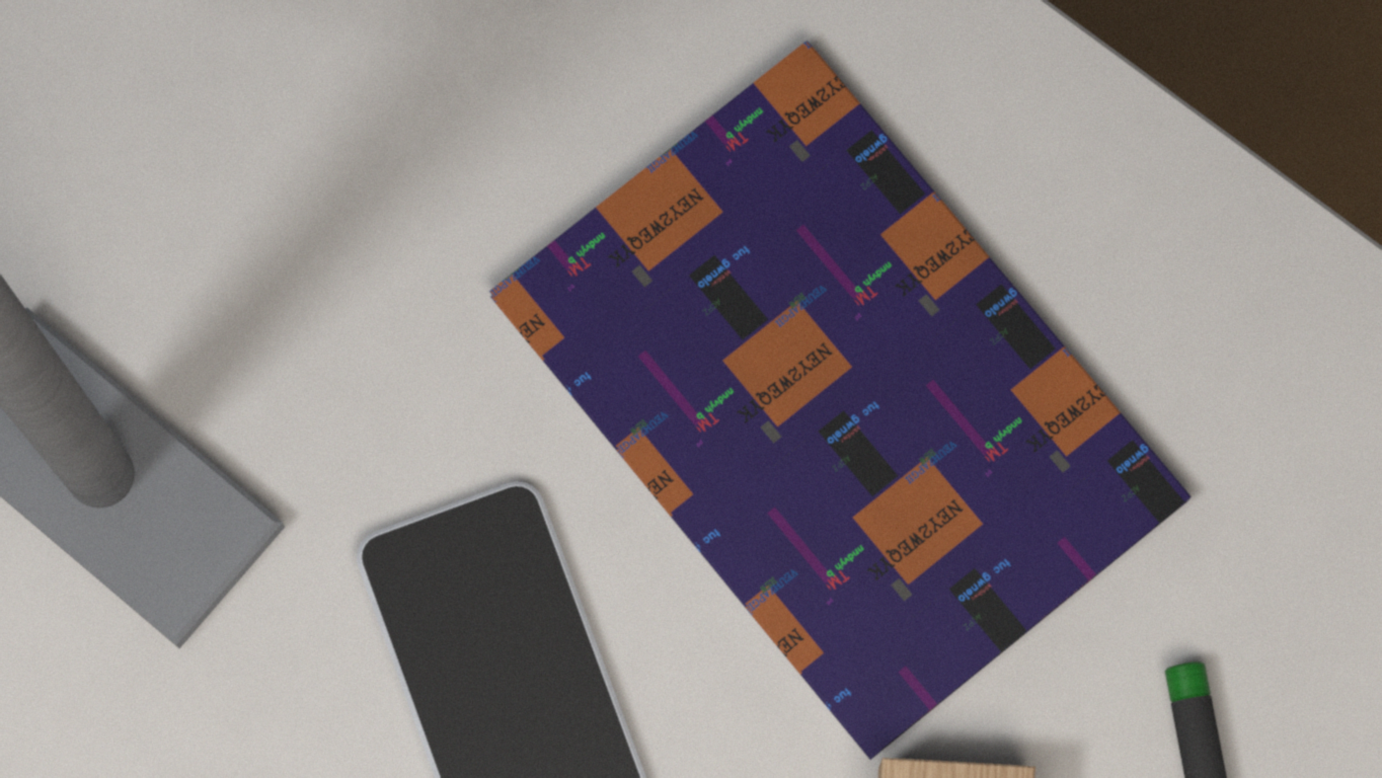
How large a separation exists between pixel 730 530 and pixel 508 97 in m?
0.188

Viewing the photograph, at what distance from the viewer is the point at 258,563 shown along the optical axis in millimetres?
1716

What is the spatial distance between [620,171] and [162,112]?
175mm

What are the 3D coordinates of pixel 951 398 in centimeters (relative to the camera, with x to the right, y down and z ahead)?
(9.7, 0.3, 171.6)

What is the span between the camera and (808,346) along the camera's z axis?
5.642 ft

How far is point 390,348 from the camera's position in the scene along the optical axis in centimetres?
173.1

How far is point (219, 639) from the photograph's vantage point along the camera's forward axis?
1.711m

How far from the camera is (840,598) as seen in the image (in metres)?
1.702

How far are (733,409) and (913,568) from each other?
0.089 metres

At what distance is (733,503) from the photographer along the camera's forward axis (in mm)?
1709

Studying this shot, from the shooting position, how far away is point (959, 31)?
69.03 inches

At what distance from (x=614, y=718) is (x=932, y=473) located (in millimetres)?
149

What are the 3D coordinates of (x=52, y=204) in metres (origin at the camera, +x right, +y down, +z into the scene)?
(-0.241, -0.070, 1.741)

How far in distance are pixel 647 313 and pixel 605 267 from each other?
2.4 cm

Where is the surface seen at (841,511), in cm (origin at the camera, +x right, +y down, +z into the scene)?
(5.6, 4.6, 170.8)

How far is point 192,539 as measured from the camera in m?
1.702

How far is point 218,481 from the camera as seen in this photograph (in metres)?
1.706

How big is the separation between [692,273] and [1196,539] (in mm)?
213
